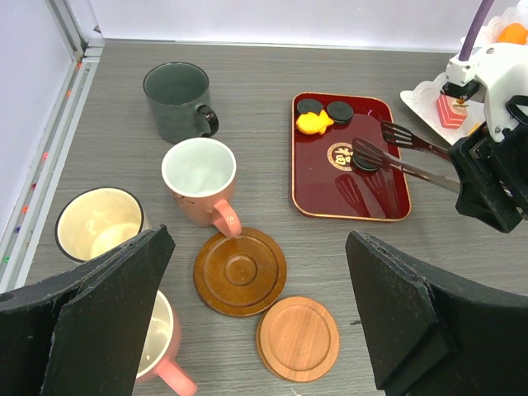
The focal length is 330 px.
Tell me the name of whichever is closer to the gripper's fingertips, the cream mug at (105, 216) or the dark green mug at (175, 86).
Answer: cream mug
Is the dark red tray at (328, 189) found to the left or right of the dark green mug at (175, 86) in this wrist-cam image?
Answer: right
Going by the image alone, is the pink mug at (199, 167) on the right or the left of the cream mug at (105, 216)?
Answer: right
